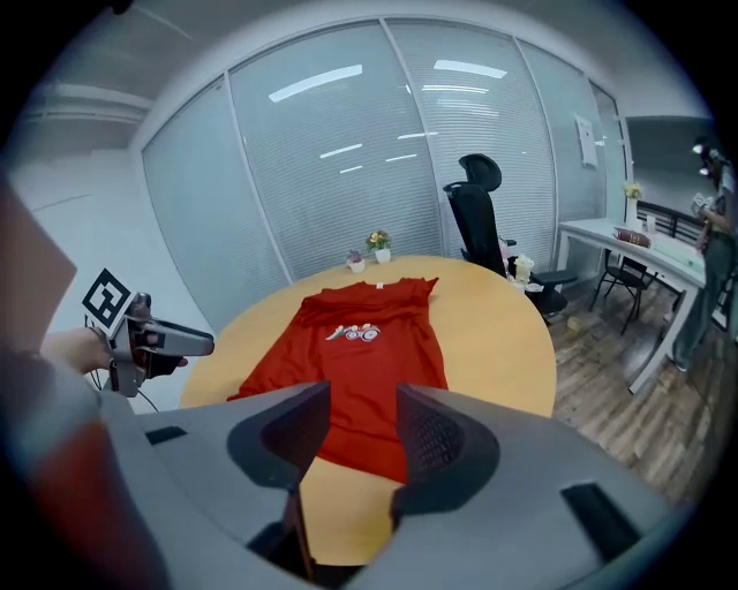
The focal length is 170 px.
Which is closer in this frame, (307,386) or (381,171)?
(307,386)

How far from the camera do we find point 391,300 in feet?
1.308

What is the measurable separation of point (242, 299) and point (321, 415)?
1.489 metres

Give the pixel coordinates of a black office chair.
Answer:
(477, 219)

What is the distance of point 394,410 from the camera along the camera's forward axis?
0.199 meters

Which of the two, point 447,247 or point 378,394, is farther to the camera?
point 447,247

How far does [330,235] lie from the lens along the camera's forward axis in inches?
41.45

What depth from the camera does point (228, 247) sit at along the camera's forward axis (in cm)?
103.5

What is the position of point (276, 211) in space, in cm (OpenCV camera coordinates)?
(-56.7, -54.9, 96.8)

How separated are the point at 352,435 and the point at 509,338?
0.295 metres

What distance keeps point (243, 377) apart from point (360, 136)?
1.208 m

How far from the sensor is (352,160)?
844 mm

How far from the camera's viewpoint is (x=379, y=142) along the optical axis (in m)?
0.791

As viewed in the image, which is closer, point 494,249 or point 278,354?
point 278,354

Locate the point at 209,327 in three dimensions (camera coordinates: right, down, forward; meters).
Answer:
(-1.507, 0.292, 1.333)

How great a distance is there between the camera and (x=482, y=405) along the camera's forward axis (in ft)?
0.220

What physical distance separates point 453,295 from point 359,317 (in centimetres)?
24.4

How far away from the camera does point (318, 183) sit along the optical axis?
903 millimetres
